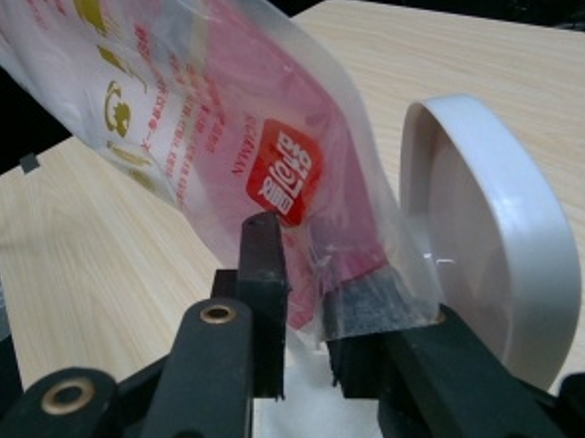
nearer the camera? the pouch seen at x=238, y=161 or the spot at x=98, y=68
Pretty sure it's the pouch seen at x=238, y=161.
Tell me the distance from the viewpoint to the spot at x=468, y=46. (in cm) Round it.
Somewhere near 49 centimeters.
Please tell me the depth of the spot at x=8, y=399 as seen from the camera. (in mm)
Depth: 364 millimeters.
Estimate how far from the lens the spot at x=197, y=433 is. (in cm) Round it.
Close to 5 centimeters.
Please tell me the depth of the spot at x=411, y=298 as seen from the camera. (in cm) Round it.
The depth is 7 centimeters.
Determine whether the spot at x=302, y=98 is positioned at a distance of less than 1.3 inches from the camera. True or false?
false
